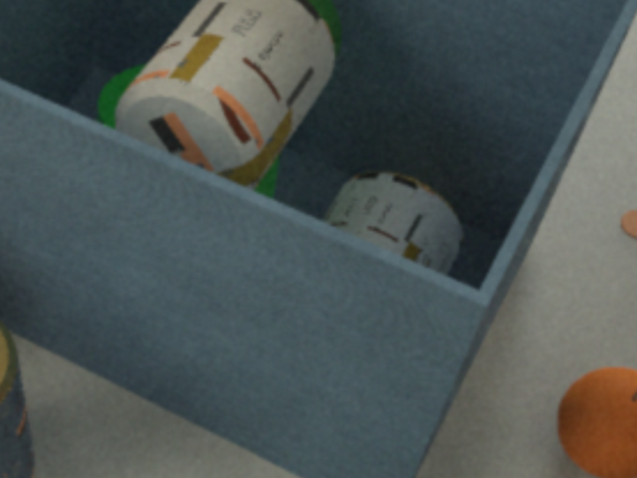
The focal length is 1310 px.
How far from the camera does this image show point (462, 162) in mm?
766

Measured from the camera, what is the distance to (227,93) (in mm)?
595

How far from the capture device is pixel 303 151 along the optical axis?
2.691 feet

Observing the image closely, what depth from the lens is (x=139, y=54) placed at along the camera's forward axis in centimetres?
81.8

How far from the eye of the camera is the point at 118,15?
0.798 m

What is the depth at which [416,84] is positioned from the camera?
73.4 cm

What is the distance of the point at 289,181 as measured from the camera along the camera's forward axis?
81.1 centimetres
